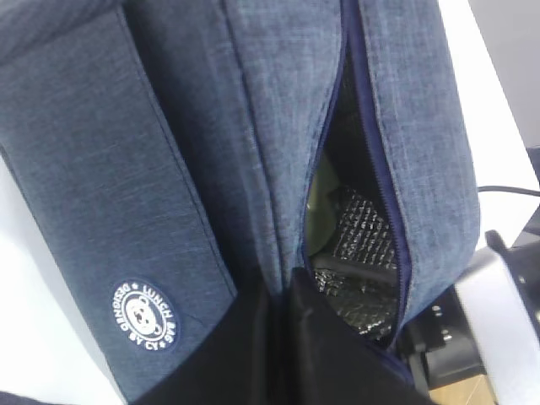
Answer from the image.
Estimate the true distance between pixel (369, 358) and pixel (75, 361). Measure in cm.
Roughly 17.6 cm.
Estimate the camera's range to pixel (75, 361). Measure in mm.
Roughly 201 mm.
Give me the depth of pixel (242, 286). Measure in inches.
Somewhere near 4.1 in.
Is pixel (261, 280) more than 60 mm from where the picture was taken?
Yep.
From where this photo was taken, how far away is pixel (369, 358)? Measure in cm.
7.5 cm or so.
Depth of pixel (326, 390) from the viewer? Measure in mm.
The depth is 66 mm.
